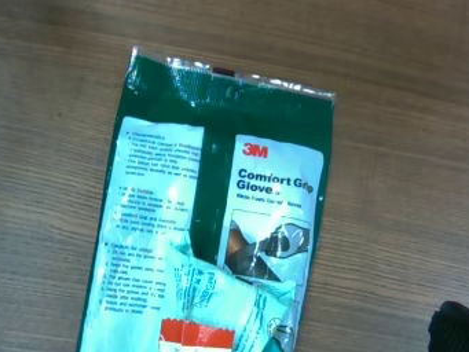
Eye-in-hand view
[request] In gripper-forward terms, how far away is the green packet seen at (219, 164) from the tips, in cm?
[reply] 17.7 cm.
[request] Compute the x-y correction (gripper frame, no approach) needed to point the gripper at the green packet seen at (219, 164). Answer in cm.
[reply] 0.7 cm to the right and 4.4 cm down.
